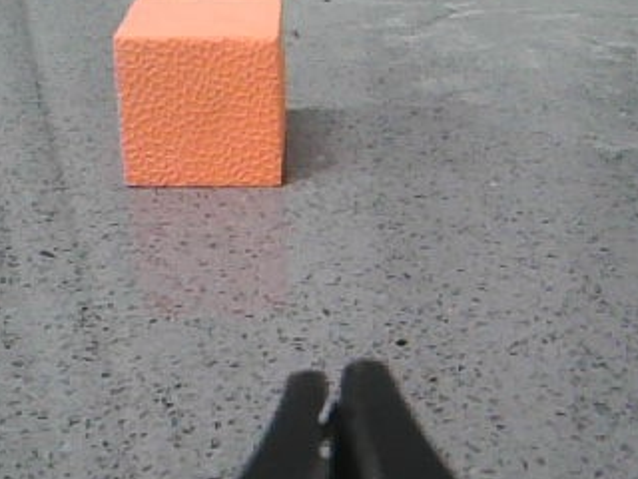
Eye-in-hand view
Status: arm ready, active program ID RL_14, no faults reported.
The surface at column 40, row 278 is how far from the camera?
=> about 31.6 cm
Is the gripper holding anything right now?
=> No, it's empty.
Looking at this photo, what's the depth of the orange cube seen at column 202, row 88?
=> about 35.6 cm
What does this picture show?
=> An orange block with a textured surface sits on a shiny, speckled grey surface, with dark gripper tips blurred at the bottom edge.
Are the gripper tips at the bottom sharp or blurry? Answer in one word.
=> Blurry
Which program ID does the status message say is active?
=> The active program ID is RL_14.
